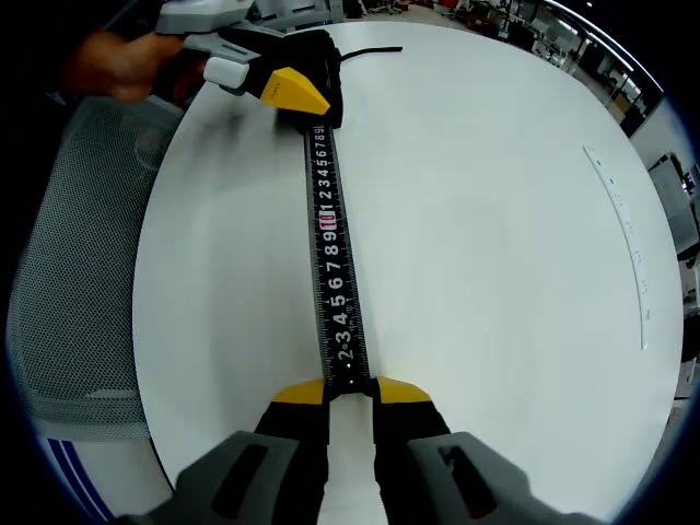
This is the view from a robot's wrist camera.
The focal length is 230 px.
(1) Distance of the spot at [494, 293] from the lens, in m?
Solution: Depth: 0.131 meters.
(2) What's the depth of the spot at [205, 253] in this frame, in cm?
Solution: The spot at [205, 253] sits about 15.1 centimeters away.
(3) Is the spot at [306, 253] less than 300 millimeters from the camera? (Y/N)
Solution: Y
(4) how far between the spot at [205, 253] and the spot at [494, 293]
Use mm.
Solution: roughly 209 millimeters
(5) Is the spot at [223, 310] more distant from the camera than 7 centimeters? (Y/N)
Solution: Y
